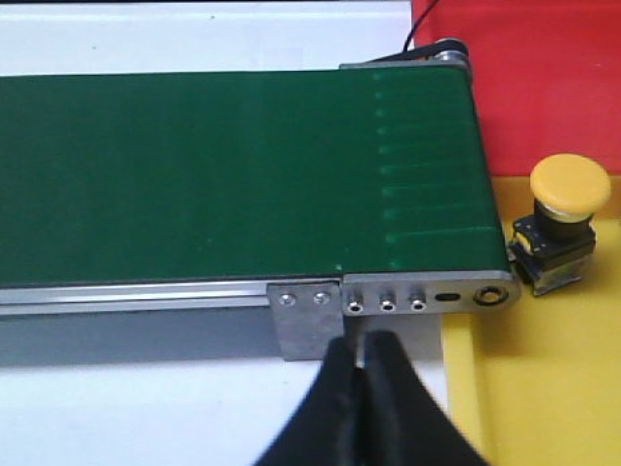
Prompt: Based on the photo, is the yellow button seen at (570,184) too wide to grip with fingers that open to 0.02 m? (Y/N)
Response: Y

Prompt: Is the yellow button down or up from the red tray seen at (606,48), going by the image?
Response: down

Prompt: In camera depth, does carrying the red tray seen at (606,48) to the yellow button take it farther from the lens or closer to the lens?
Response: closer

